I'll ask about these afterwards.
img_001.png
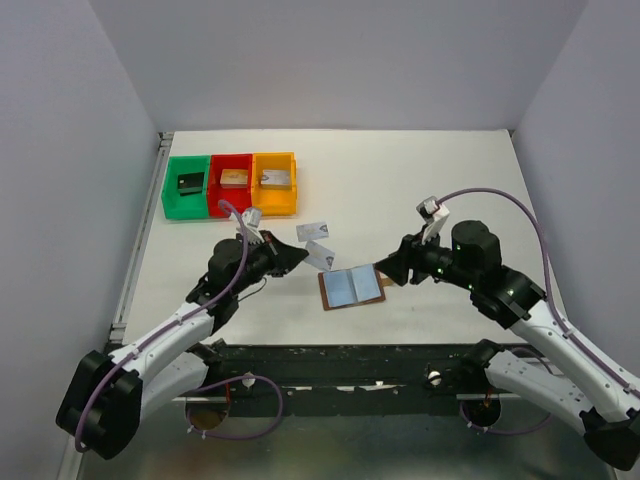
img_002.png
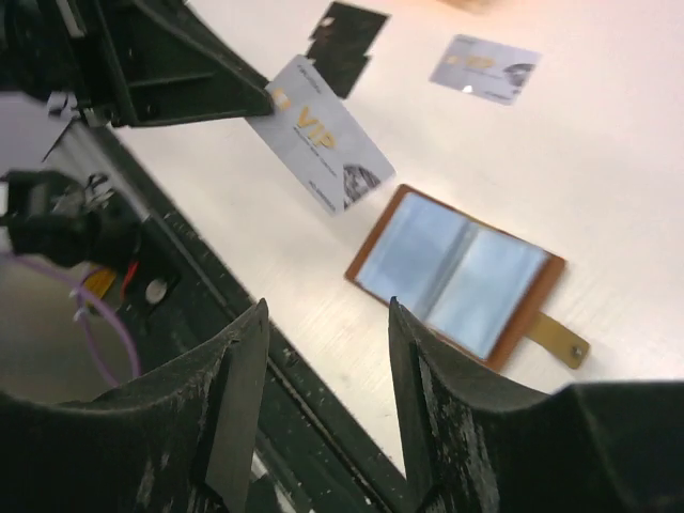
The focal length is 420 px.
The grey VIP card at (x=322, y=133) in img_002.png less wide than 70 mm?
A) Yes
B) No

A

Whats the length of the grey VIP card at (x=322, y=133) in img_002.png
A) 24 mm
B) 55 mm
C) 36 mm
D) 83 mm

D

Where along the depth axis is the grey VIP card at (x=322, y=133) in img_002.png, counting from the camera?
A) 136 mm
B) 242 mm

B

